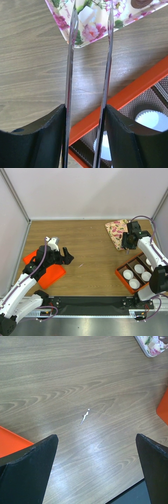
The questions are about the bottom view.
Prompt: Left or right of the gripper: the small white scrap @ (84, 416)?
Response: left

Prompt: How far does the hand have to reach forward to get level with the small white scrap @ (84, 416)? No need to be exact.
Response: approximately 6 in

